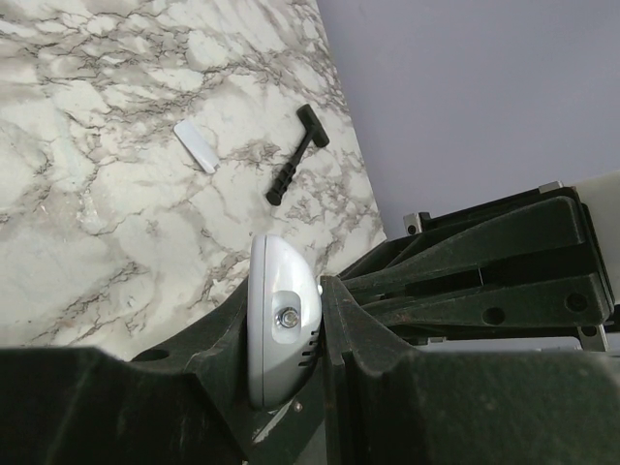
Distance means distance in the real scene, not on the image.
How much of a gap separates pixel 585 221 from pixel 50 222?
327mm

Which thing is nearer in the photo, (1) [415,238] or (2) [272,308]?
(2) [272,308]

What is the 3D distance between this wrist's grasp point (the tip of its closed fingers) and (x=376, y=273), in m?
0.045

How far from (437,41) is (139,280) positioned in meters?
0.680

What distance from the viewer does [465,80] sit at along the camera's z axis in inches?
27.60

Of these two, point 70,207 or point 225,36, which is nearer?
point 70,207

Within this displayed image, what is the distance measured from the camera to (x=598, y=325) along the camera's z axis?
167mm

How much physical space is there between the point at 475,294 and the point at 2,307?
278 mm

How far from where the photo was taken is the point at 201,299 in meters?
0.370

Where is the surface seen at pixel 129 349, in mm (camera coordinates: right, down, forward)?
(-146, 89, 300)

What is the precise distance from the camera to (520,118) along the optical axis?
0.671 m

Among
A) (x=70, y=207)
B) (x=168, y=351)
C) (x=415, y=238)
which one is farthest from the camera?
(x=70, y=207)

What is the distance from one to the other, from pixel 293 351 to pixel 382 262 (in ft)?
0.441

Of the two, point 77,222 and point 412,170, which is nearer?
point 77,222

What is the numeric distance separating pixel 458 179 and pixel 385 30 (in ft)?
1.087

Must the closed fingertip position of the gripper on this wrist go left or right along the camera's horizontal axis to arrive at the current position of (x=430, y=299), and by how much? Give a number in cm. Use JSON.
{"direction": "right", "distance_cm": 6.0}

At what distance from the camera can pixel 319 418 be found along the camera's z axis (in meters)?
0.478

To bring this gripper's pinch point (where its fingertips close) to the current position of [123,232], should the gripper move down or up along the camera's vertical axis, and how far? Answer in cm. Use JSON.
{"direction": "up", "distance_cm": 2.3}

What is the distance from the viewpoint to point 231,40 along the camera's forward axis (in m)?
0.499

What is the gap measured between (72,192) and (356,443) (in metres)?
0.304

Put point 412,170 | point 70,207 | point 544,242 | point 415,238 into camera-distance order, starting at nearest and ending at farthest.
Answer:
point 544,242, point 415,238, point 70,207, point 412,170

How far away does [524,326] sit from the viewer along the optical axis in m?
0.166

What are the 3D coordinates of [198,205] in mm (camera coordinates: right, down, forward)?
(-118, -32, 391)

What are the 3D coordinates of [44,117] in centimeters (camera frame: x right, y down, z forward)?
(-20.2, -9.0, 28.2)

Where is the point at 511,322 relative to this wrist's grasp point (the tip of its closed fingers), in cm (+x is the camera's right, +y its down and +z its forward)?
(9.5, 1.9, 1.7)

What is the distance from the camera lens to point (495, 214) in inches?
7.41

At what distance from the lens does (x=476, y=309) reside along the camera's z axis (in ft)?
0.557
